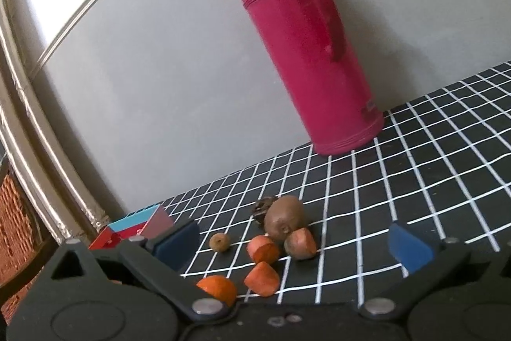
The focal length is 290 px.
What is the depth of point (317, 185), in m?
0.41
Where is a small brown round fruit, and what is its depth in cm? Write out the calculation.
Pixel: (284, 217)
Edges: (265, 230), (302, 205)
Size in the image = √((302 − 265)² + (230 − 205)²) = 45 px
Real size ≈ 4.9 cm
Depth = focal length × real size ÷ size in the image = 290 × 4.9 ÷ 45 = 31.6 cm
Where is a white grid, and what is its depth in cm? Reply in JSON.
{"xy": [300, 172], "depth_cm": 47.1}
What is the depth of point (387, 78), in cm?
52.0
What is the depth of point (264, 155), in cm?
62.3
